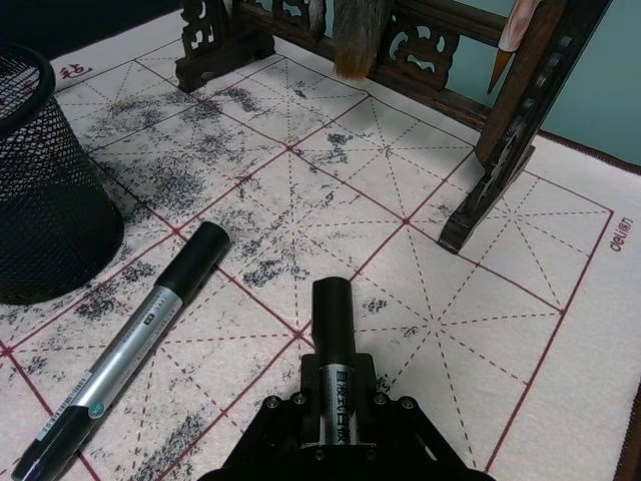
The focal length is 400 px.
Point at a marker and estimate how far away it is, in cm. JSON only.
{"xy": [45, 458], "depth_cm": 15.3}
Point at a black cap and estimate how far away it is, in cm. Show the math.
Location: (183, 276)
Endpoints: (180, 249), (209, 270)
Size in the image = sqrt((209 - 180)^2 + (270 - 249)^2) = 36 px
True size ≈ 2.0 cm
Distance = focal length * true size / size in the image = 400 * 2.0 / 36 = 22.2 cm
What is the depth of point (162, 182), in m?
0.266
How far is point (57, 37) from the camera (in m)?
0.390
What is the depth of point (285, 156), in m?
0.287
